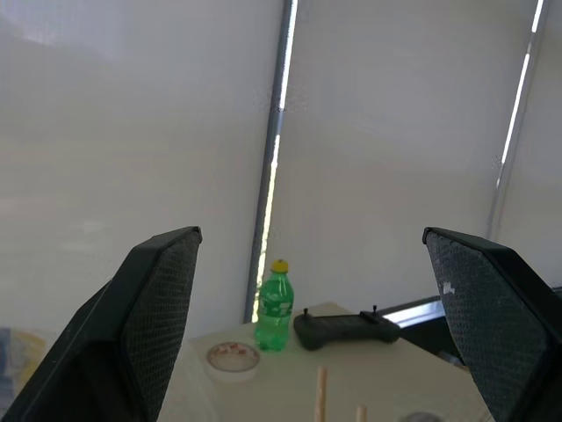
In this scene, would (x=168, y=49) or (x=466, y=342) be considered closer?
(x=466, y=342)

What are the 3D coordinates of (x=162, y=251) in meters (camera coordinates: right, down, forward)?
(-0.027, 0.009, 0.077)

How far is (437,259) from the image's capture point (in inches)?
3.78

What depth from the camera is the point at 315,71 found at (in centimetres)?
92.9

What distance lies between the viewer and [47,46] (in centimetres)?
58.3

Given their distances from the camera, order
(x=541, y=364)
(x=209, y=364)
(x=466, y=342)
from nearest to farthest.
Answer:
(x=541, y=364) → (x=466, y=342) → (x=209, y=364)

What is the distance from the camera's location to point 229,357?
1.967 feet

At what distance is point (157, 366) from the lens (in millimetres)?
72

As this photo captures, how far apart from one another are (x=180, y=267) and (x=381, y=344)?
0.760m

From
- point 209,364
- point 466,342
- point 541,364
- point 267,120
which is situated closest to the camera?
point 541,364

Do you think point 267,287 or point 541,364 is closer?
point 541,364

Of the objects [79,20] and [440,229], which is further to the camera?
[79,20]

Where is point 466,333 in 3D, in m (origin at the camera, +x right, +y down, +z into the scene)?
(0.044, 0.029, 0.081)

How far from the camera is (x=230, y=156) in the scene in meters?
0.838

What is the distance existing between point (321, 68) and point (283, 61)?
129mm

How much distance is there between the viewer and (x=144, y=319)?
0.066 m

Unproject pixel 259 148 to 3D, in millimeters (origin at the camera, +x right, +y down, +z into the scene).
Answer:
(-56, -159, 881)

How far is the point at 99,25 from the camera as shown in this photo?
621 millimetres

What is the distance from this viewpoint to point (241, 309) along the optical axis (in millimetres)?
965

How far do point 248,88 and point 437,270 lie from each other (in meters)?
0.808

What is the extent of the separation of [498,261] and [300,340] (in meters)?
0.667

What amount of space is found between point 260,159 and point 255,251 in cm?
25.2

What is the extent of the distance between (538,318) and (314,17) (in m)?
0.984
